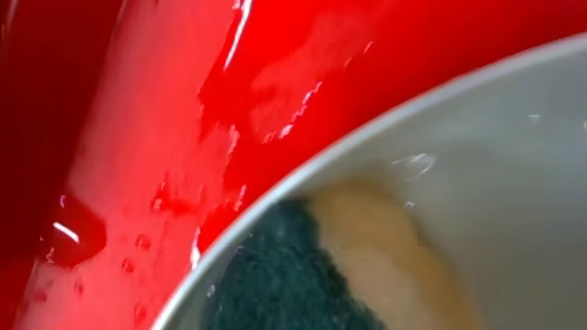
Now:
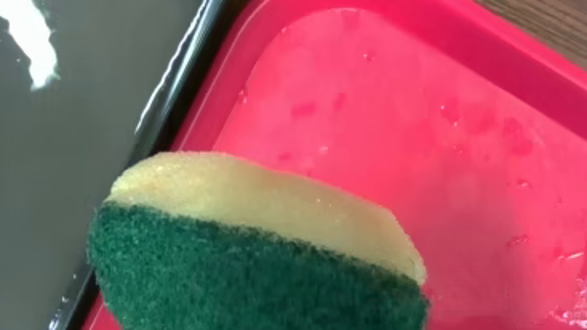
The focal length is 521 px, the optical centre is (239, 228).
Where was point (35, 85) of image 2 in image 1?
out of view
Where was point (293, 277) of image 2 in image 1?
moved
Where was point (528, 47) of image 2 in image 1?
out of view
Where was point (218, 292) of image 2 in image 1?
moved
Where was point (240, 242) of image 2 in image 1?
moved
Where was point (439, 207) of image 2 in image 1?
out of view
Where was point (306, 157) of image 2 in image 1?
out of view
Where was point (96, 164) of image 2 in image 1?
out of view
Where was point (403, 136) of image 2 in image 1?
out of view
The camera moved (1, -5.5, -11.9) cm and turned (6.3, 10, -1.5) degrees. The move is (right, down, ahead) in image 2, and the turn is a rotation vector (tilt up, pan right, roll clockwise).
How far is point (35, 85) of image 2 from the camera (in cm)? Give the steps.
Match in image 1: out of view, so can't triangulate
Depth ≈ 18.4 cm
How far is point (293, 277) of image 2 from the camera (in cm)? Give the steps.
Match in image 1: it moved, so can't triangulate
Depth ≈ 7.3 cm
